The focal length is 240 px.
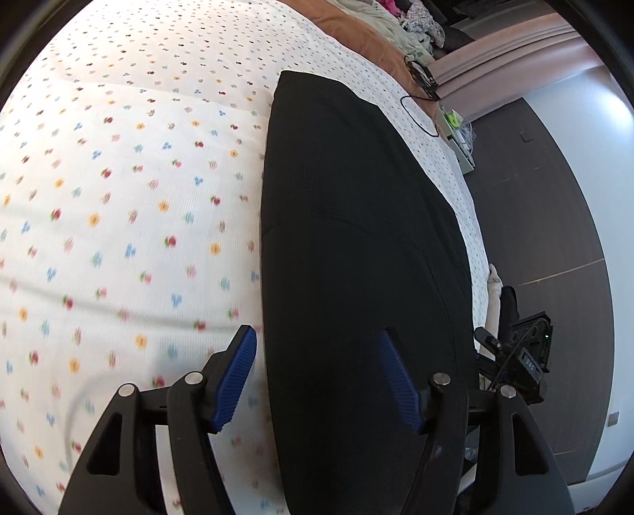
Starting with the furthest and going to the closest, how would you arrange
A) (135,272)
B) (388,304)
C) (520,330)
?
(520,330) > (388,304) > (135,272)

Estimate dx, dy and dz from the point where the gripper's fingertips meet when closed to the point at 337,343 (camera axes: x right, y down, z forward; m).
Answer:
(0.015, 0.017, 0.028)

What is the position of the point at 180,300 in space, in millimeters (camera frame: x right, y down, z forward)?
(-87, 22, 140)

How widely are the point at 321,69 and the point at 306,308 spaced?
42.7 cm

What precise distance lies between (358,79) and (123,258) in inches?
21.50

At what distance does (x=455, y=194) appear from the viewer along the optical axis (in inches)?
22.92

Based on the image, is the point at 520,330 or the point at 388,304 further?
the point at 520,330

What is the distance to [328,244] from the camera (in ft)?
0.59

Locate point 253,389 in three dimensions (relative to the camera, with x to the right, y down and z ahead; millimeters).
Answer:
(-45, 88, 156)

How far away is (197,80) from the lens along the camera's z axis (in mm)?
180

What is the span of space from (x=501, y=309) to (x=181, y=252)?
2.349ft

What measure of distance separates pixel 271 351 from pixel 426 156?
57.4 centimetres

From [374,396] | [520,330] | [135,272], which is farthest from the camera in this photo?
[520,330]

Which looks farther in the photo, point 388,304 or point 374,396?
point 388,304

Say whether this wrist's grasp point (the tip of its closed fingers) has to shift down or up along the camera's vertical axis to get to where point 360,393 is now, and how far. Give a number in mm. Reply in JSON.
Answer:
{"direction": "down", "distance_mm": 55}

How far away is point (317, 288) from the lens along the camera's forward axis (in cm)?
16.3

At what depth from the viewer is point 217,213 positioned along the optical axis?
0.17 metres

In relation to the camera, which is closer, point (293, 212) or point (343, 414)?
point (343, 414)

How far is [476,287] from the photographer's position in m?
0.48

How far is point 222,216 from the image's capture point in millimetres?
174

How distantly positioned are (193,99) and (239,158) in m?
0.09

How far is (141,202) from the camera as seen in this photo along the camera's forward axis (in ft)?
0.44

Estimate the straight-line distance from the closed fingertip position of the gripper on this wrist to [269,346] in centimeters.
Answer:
4.1

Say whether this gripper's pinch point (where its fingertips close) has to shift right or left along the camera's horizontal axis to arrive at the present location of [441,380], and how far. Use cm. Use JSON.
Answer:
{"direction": "right", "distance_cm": 4.4}

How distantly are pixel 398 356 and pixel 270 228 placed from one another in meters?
0.12

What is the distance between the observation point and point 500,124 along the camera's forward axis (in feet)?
3.94

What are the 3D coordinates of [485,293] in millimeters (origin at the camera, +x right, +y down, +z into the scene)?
(450, 71, 533)
